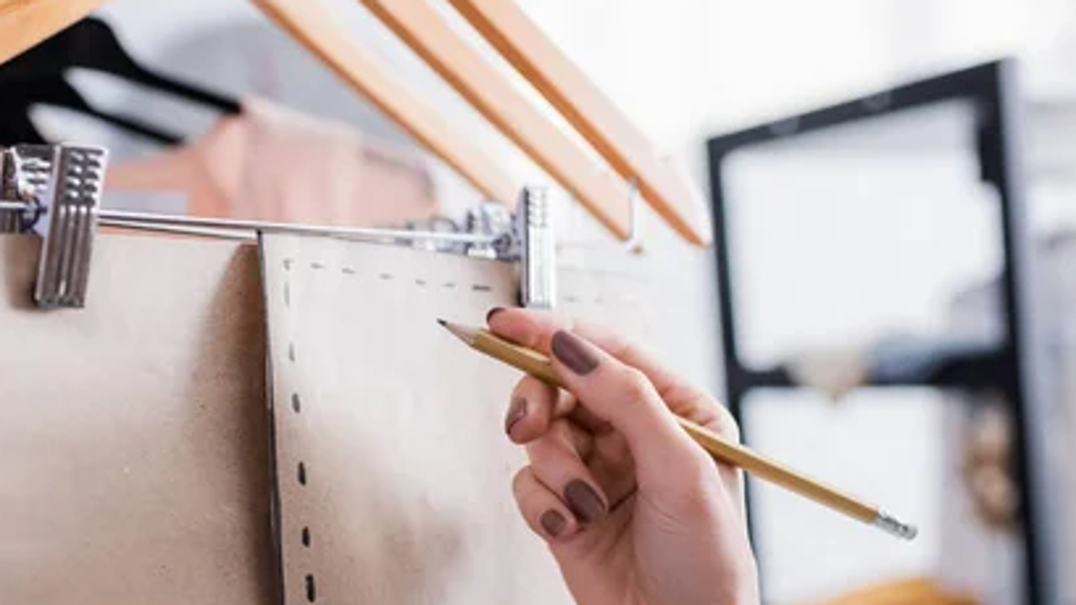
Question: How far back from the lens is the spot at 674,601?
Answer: 52 centimetres.

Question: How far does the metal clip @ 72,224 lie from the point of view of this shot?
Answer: 43 centimetres.

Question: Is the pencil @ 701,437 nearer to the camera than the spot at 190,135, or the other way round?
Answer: The pencil @ 701,437.

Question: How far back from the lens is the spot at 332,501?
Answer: 48 centimetres.

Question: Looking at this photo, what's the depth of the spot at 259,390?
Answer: 48 centimetres.

